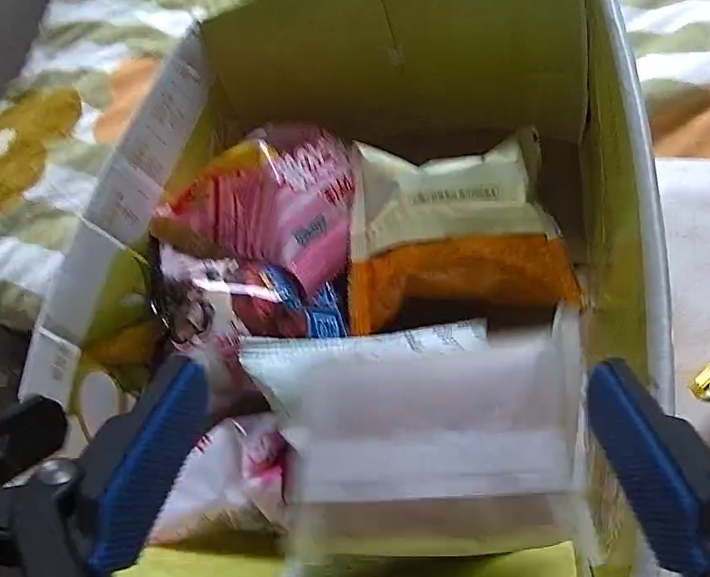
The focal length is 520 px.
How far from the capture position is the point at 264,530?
205 millimetres

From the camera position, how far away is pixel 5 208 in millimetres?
688

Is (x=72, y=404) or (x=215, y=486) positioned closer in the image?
(x=215, y=486)

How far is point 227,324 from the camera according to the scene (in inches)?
8.99

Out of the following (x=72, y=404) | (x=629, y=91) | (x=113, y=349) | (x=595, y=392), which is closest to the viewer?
(x=595, y=392)

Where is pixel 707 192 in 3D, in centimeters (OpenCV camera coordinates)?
(22.1, -5.5, 26.4)

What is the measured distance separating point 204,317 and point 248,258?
39 millimetres

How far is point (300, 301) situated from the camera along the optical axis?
24.2 cm

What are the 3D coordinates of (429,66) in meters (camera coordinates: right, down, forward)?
(0.046, -0.138, 0.297)

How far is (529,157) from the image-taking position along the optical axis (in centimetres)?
25.3

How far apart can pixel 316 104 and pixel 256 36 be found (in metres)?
0.06

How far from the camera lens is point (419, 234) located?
0.24 metres

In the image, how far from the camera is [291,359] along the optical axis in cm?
21.4

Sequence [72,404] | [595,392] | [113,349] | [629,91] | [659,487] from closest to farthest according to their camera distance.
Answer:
[659,487] → [595,392] → [629,91] → [72,404] → [113,349]

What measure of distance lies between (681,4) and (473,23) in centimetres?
54.9

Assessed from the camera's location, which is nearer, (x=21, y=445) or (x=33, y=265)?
(x=21, y=445)

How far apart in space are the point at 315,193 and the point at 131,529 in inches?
8.16

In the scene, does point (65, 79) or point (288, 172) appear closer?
point (288, 172)

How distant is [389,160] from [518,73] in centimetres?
10.3

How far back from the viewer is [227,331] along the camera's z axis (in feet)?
0.74

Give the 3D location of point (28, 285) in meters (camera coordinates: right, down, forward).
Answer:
(-0.495, 0.012, 0.663)

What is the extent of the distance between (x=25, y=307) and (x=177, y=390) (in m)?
0.73

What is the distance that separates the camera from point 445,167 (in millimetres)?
243
